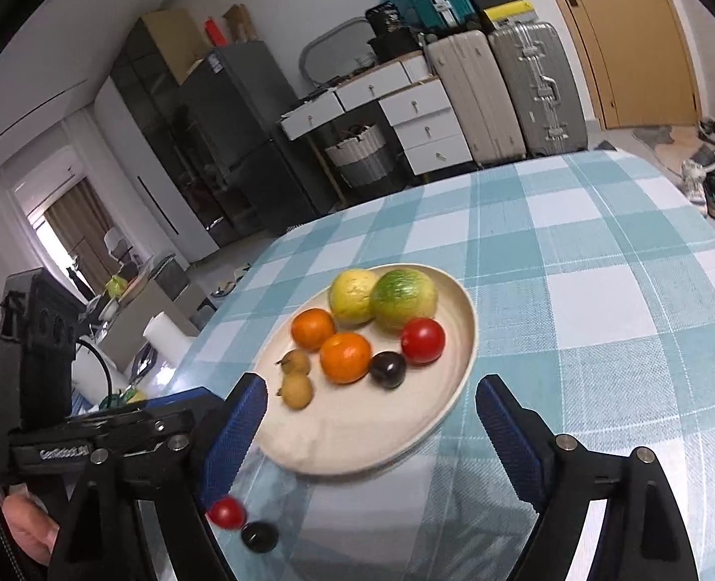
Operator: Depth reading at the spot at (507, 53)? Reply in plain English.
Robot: Somewhere near 101 centimeters.
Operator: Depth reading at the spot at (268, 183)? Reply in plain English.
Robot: Somewhere near 222 centimeters.
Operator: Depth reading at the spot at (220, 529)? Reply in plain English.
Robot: Somewhere near 18 centimeters.
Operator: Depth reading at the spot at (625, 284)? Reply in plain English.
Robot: Somewhere near 17 centimeters.
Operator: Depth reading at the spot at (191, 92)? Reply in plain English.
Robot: Somewhere near 182 centimeters.
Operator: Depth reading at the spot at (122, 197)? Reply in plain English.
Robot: Somewhere near 270 centimeters.
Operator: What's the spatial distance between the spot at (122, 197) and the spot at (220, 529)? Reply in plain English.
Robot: I get 388 centimeters.
